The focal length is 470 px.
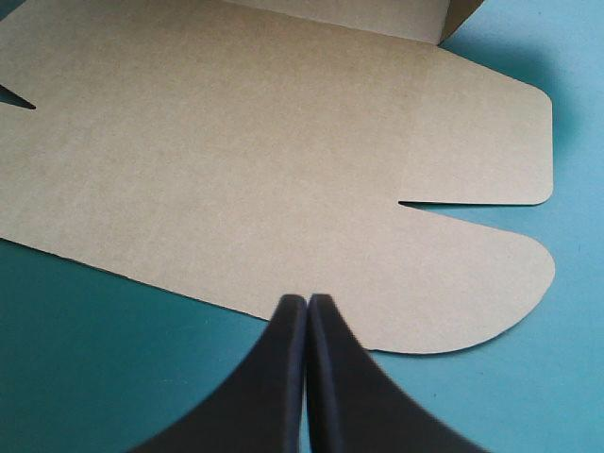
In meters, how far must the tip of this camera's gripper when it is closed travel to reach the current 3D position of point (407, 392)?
0.137

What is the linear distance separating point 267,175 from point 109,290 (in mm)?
119

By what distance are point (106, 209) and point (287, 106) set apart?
0.147 metres

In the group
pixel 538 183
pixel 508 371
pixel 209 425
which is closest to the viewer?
pixel 209 425

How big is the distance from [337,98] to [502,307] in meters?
0.188

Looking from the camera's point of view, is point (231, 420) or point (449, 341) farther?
point (449, 341)

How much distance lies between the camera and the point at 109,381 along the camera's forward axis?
23.3 cm

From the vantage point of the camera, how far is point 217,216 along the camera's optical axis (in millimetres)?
290

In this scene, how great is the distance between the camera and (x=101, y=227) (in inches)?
11.11

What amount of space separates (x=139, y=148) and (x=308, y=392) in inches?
10.08

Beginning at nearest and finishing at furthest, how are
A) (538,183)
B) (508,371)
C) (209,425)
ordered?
(209,425), (508,371), (538,183)

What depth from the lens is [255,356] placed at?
3.44 inches

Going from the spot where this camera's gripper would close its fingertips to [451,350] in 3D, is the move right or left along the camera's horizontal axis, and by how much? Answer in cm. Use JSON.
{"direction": "right", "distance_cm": 7.8}

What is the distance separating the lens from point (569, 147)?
336 millimetres

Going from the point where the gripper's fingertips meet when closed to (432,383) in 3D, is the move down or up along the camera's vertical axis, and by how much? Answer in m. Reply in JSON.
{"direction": "down", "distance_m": 0.058}

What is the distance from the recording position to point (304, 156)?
0.322 m

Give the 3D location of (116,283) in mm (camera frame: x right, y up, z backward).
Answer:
(-103, -44, -263)

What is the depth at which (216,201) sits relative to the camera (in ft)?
0.972

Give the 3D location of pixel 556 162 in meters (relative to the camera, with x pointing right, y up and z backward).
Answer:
(0.178, 0.029, -0.327)

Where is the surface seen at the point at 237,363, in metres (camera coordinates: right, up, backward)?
(-0.032, -0.081, -0.239)

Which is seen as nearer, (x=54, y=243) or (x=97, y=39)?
(x=54, y=243)

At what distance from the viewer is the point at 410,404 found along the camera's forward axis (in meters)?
0.073

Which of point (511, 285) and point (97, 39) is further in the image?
point (97, 39)

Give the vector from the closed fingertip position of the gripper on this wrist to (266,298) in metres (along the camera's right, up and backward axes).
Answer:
(-0.020, -0.020, -0.137)

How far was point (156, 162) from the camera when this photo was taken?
31.3 cm

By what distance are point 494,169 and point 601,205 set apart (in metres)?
0.070

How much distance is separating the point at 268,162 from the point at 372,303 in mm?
119
